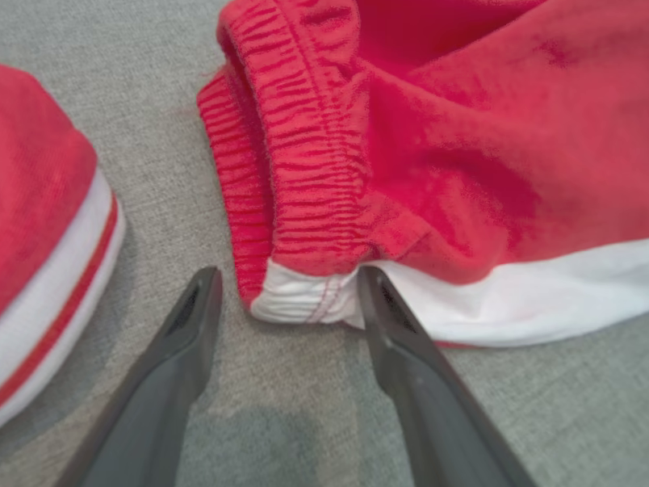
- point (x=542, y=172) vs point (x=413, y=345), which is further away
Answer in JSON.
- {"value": "point (x=542, y=172)"}
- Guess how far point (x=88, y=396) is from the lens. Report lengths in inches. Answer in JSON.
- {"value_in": 3.4}
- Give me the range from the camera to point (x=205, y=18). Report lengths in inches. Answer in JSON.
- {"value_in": 6.7}
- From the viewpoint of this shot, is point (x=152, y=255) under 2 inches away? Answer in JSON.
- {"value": false}
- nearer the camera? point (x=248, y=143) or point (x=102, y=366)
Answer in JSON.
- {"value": "point (x=102, y=366)"}
